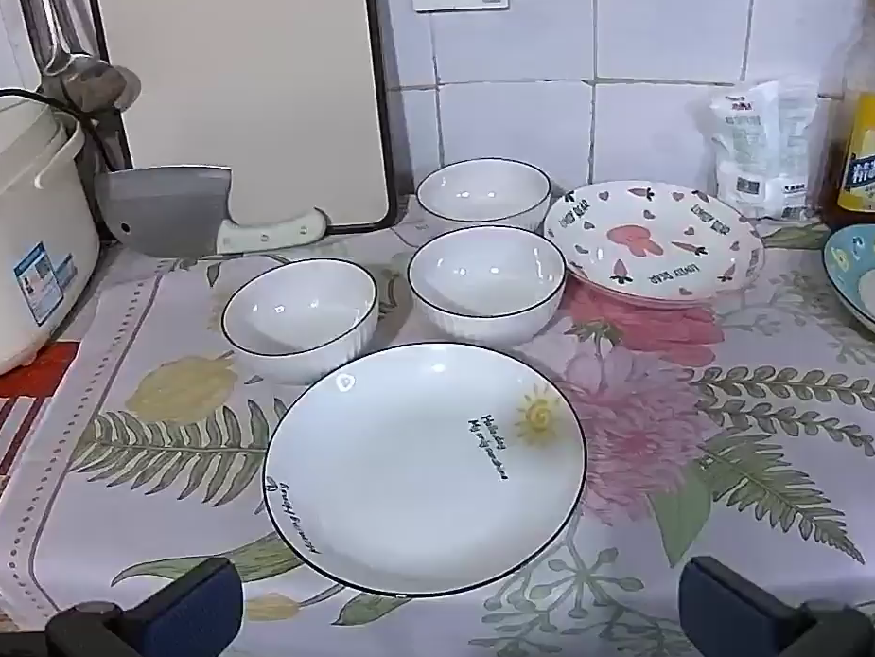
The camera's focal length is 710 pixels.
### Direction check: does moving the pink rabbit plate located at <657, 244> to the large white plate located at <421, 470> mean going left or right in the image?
Left.

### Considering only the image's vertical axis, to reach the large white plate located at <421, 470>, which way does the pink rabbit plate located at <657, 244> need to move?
Down.

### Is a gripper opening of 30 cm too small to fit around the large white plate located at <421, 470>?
No.

